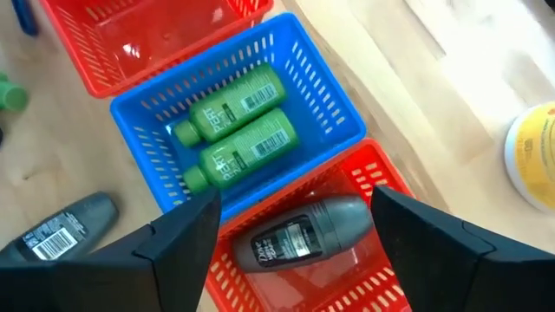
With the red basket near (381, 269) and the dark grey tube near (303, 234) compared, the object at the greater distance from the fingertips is the red basket.
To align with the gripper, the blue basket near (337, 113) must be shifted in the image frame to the left.
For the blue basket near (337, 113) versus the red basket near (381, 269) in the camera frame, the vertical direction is up.
